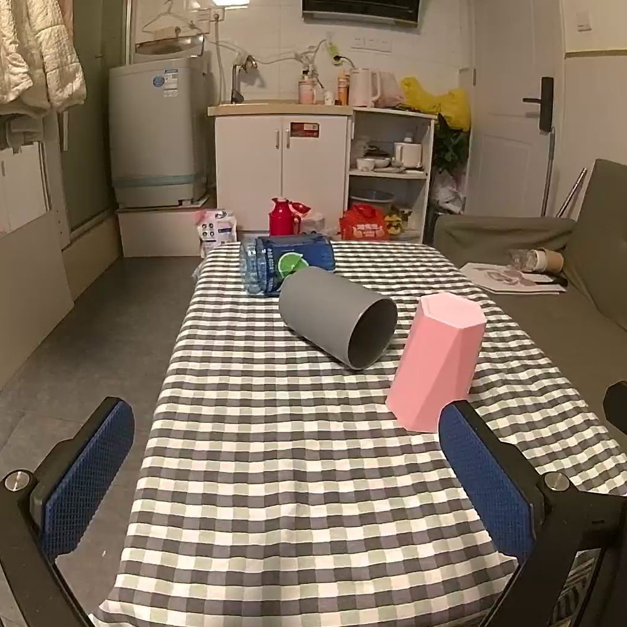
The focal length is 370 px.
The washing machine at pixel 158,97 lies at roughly 162.4 cm from the camera.
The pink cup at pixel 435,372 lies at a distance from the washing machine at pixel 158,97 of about 188.9 cm.
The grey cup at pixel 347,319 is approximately 6.7 cm in width.
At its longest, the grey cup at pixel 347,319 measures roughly 11.7 cm.
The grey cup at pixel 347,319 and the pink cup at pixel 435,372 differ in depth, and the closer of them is the pink cup.
